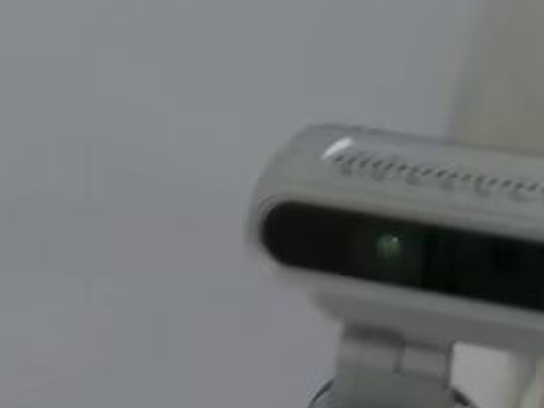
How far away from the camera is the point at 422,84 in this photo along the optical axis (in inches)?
29.32

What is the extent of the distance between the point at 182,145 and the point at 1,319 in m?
0.153

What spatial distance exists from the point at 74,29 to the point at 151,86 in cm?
5.7

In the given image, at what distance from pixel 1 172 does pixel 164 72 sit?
11.5cm

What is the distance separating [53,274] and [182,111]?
12.6 centimetres

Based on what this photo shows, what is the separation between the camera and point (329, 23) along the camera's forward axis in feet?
2.415

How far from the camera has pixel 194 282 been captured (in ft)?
2.471

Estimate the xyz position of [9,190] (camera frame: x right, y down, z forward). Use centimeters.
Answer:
(-15.8, -0.8, 74.3)

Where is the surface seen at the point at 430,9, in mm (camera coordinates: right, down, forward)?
(95, -116, 739)

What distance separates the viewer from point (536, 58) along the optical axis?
162.4 centimetres

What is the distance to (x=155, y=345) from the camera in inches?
29.84

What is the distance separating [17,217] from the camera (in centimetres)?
74.5

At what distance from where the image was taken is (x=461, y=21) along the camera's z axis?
0.745 meters

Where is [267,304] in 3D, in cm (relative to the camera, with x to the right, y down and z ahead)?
(-0.3, 6.1, 75.6)

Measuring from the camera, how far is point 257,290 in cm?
75.5

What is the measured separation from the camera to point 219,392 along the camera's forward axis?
30.02 inches
